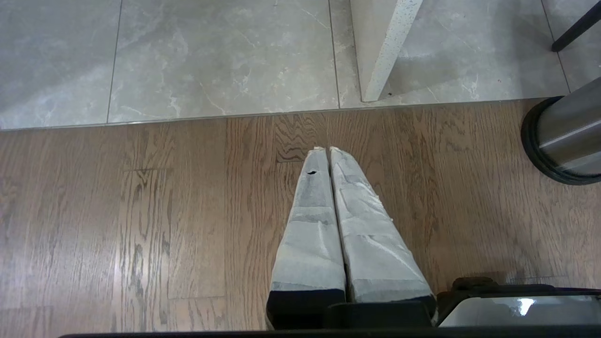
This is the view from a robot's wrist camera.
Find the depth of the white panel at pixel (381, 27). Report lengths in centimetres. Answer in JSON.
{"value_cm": 57}
